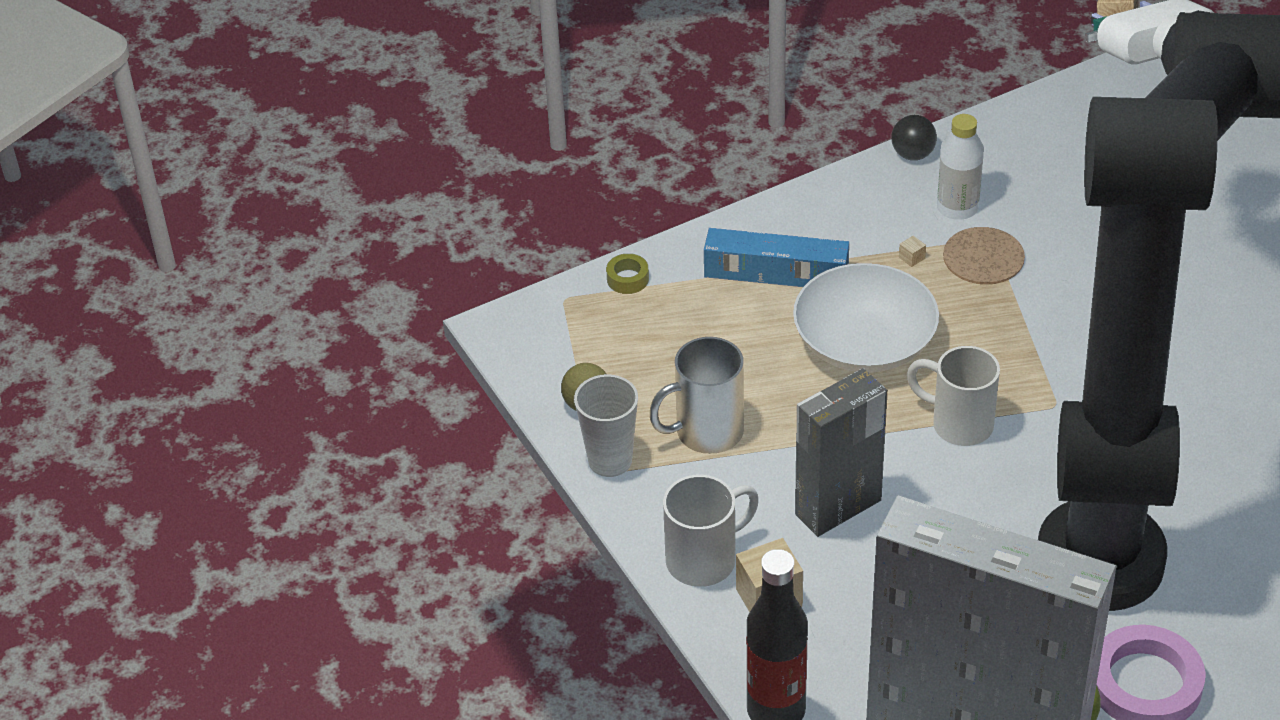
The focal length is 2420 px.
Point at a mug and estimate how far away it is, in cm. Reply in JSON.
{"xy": [705, 396], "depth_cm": 262.9}
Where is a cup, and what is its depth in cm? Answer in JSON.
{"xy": [607, 422], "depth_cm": 259.7}
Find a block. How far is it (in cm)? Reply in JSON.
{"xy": [912, 251], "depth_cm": 287.9}
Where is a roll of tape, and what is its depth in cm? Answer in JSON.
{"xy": [1163, 649], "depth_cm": 246.8}
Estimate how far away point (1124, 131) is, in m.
2.233
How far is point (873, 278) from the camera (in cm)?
283.7
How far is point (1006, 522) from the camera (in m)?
2.612
